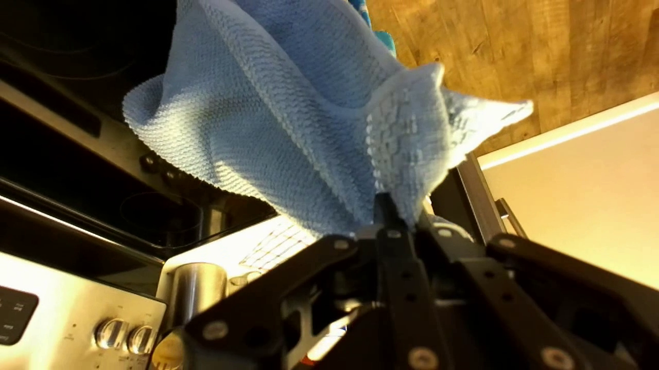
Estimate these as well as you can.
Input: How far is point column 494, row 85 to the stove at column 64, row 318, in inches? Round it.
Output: 72 in
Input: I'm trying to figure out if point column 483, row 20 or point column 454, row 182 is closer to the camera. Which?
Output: Point column 454, row 182
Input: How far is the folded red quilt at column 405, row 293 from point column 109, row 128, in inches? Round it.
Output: No folded red quilt in this image
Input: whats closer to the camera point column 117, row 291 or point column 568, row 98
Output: Point column 117, row 291
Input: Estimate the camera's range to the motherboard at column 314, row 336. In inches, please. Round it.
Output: Not found
